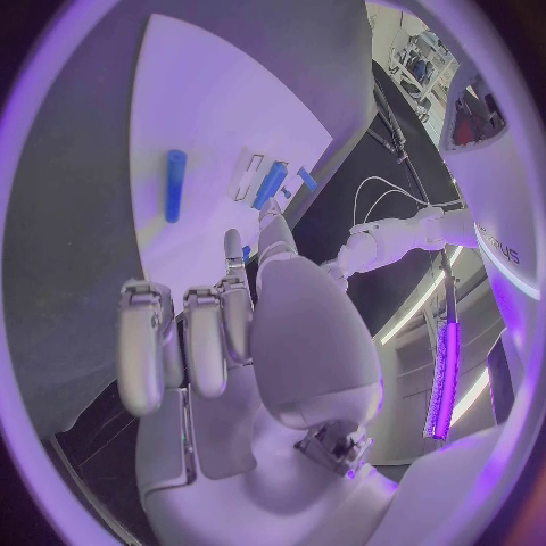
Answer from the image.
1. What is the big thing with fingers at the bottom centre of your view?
A robotic hand.
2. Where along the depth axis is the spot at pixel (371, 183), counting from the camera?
~567mm.
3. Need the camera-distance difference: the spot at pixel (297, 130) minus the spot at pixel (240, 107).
~78mm.
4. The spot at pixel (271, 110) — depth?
~119mm.
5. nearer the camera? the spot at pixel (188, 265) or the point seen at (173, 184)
The point seen at (173, 184).
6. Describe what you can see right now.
Through a round, purple-tinted fisheye view, I see my robotic hand reaching over a white surface with several blue parts on it, with another robotic arm and some lights off to the right.
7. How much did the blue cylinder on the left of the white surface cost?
I can't tell its price from the photo.
